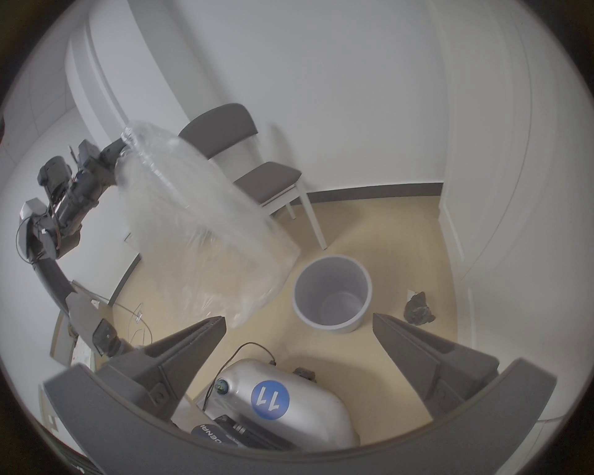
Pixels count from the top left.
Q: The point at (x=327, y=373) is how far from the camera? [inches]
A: 17.9
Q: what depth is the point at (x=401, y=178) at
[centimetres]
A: 77.5
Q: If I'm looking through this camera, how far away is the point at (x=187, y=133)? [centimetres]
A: 56.7
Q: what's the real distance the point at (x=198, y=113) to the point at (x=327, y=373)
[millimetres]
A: 1293
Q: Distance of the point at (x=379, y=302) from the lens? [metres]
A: 0.554
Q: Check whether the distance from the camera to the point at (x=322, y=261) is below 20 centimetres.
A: no
